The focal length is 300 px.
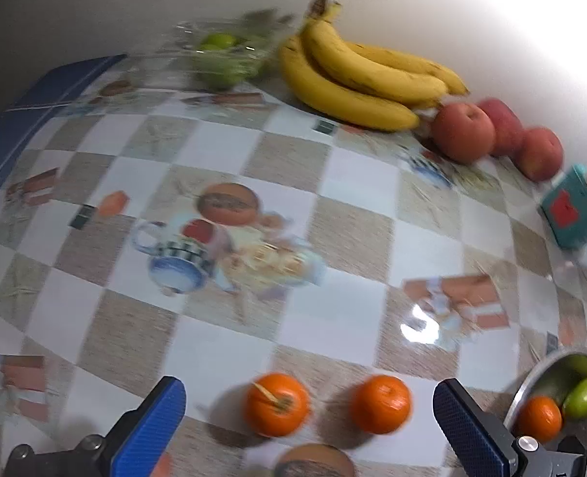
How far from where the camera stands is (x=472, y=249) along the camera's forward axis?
0.234 metres

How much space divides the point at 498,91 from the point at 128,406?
1.778ft

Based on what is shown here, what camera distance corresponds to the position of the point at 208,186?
9.52 inches

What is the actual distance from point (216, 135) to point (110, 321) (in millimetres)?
191

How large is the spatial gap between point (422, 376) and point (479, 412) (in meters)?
0.115

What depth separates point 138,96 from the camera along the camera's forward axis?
1.041 ft

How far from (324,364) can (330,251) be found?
8.2 cm

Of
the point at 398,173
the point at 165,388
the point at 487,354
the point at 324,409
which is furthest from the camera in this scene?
the point at 398,173

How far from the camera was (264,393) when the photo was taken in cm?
13.7

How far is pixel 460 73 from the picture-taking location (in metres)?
0.325

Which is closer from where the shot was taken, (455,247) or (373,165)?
(455,247)

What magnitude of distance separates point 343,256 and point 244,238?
74 mm

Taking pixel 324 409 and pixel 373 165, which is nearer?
pixel 324 409

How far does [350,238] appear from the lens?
0.227 metres

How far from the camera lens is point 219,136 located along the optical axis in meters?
0.273

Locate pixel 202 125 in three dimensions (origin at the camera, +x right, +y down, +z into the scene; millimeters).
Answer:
(-93, -119, 282)

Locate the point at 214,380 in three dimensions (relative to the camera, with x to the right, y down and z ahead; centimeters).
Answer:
(-5.0, 8.6, 16.6)

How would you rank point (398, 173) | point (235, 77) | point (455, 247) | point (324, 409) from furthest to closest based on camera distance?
point (235, 77)
point (398, 173)
point (455, 247)
point (324, 409)

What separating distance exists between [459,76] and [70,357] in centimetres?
52.7

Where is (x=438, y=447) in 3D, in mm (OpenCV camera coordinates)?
(100, 138, 149)

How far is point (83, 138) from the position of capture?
27.0cm

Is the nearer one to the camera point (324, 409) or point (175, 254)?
point (324, 409)

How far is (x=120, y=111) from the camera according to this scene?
297mm
